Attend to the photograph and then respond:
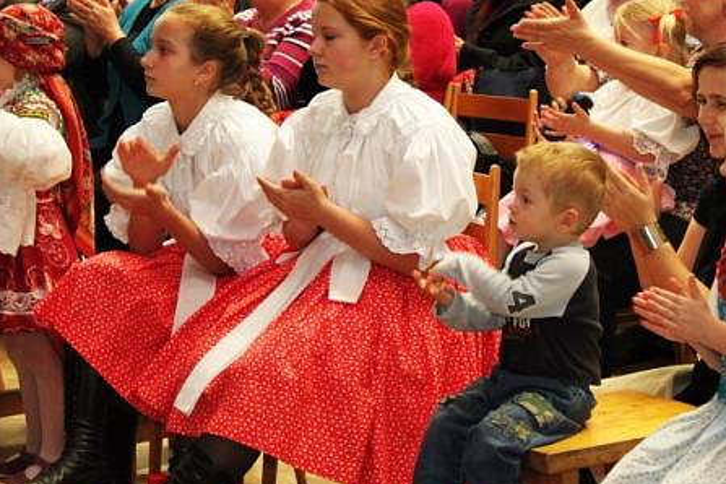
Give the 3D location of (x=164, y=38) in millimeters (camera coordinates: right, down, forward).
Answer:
(-466, -479, 4400)

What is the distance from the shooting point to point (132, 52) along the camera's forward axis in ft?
18.1

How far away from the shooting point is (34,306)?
485 cm

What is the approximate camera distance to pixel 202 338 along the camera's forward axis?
4.10 meters

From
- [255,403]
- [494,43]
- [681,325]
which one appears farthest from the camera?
[494,43]

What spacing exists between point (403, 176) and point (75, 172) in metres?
1.31

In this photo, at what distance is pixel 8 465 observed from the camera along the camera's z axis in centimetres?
502

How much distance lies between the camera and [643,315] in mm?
3187

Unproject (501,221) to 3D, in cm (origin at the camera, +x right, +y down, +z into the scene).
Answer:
(36, -5, 493)

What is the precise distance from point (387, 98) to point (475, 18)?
2269 mm

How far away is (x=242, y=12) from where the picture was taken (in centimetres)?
640

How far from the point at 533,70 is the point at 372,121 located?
194 centimetres

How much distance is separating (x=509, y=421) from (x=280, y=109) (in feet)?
6.98

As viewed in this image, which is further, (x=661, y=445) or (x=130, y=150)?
(x=130, y=150)

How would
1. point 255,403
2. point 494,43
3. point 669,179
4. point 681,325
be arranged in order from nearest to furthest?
point 681,325 → point 255,403 → point 669,179 → point 494,43

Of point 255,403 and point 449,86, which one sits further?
point 449,86

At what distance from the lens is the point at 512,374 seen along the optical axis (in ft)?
11.9

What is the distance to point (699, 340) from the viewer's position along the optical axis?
10.3ft

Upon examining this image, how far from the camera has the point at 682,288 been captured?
3382 millimetres

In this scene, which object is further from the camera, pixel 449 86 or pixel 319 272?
pixel 449 86

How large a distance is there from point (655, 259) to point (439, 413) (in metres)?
0.52

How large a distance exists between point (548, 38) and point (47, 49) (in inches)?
51.8

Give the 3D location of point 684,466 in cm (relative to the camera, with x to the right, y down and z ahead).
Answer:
(55, 38, 320)
